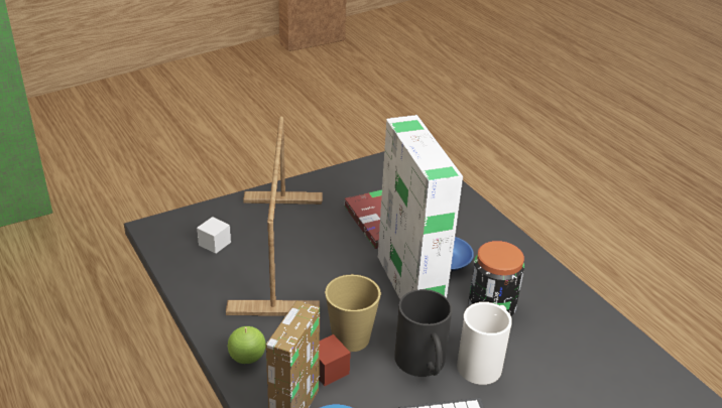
checking depth order, the box @ <292, 367> or point <467, 194> nearer the camera?
Answer: the box @ <292, 367>
Guess how far the block @ <214, 235> is from the lens.
Answer: Maybe 1.51 m.
Find the depth of the mug @ <482, 347>.
Answer: 1.25 m, roughly.
Judge whether point <325, 367> lies more than 3.1 m away from the camera.
Answer: Nope
What's the distance from my viewpoint to point <504, 328>?
Answer: Around 1.29 m.
Report the depth value at point <72, 252>.
Answer: That's 2.78 m.
